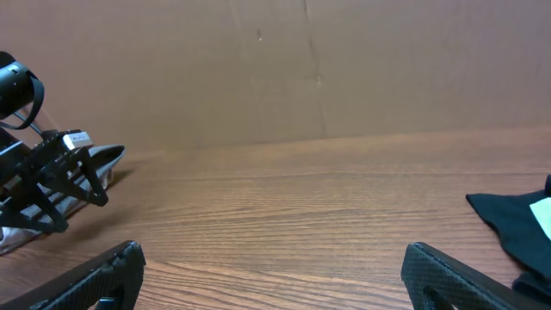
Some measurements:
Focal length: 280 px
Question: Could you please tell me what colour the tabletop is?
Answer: The tabletop is brown.

Question: Would you say the brown cardboard wall near 275,69 lies more than 30 cm from where the camera is? True or false?
Answer: true

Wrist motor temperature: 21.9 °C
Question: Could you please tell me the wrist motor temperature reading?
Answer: The wrist motor temperature is 21.9 °C.

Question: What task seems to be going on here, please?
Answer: The robot seems to be handling pieces of cloth on a table.

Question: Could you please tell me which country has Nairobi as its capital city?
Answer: Nairobi is the capital city of Kenya.

Question: Along the viewing direction, how far away is the black garment near 516,225?
Answer: Roughly 30.4 cm from the viewpoint.

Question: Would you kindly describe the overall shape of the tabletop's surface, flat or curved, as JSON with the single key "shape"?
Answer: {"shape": "flat"}

